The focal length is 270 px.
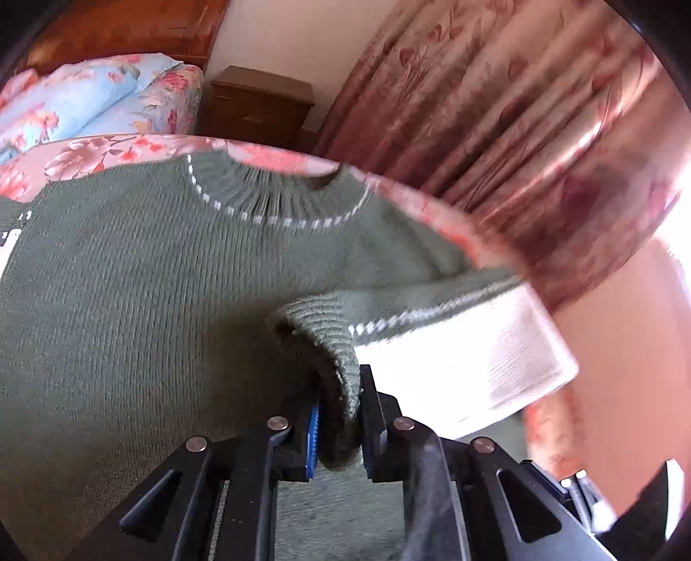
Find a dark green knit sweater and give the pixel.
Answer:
(128,302)

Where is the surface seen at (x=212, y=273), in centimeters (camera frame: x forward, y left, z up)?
(12.9, 6.7, 1.5)

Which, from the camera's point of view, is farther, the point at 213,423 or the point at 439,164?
the point at 439,164

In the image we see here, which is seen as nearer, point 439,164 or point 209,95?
point 439,164

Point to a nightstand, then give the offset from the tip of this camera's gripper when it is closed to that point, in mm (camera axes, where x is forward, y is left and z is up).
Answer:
(259,104), offset (767, 355, 901)

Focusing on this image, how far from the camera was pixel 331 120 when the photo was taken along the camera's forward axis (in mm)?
1145

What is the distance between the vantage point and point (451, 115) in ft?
1.64

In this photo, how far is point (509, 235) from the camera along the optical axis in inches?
17.71

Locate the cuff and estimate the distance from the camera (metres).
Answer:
(333, 344), 0.101 metres

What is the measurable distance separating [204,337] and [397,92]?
997 millimetres

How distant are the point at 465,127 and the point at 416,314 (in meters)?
0.58

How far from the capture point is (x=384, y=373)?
13.9 cm

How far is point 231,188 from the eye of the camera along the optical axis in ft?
0.54

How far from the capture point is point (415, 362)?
0.15 metres

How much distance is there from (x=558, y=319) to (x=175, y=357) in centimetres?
55.9

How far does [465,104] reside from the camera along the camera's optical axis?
0.46 metres

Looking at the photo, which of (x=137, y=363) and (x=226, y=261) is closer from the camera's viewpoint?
(x=137, y=363)

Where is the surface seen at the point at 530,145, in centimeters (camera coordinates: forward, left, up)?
(30.3, -31.9, 26.2)

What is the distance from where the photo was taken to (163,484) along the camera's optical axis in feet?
0.15

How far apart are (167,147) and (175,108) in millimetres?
828
